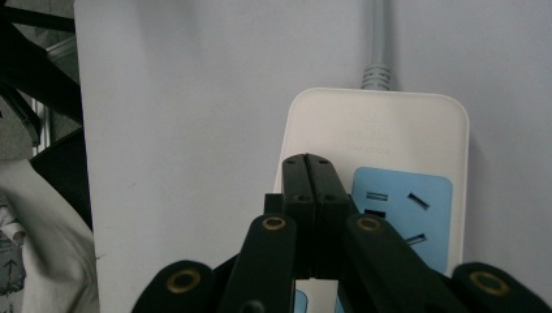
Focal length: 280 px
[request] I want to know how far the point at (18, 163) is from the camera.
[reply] About 32.5 cm.
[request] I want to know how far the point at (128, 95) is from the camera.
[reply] About 19.0 cm.
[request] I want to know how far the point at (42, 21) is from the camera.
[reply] About 107.9 cm.
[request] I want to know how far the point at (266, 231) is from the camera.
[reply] About 6.7 cm.
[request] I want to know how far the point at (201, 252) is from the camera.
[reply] About 14.9 cm.
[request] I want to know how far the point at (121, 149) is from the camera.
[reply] About 18.0 cm.
